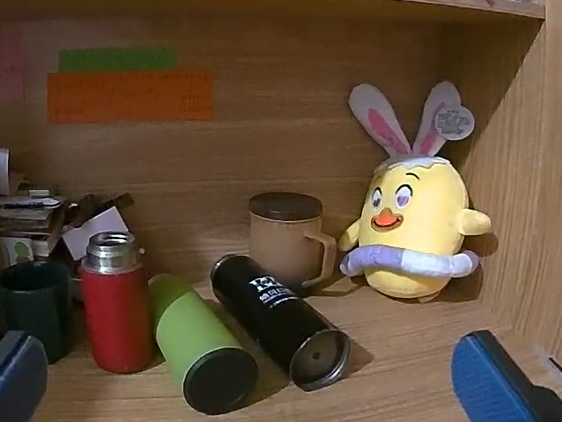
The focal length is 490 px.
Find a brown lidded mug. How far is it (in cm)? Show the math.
Location: (288, 237)
Edges: (248, 241), (331, 239)
Size in pixels = sqrt((331 - 248)^2 + (241 - 239)^2) = 83 px
Real size ≈ 10.2 cm
Distance from the camera = focal length * real size / size in pixels = 490 * 10.2 / 83 = 60.2 cm
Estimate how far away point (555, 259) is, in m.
0.442
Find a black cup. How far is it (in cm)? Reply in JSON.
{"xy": [279, 321], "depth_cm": 43.6}
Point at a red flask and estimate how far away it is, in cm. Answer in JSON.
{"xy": [114, 299], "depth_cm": 40.7}
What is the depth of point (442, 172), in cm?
55.5
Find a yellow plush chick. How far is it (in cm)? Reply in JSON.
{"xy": [417, 230], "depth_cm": 53.7}
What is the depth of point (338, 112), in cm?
63.8
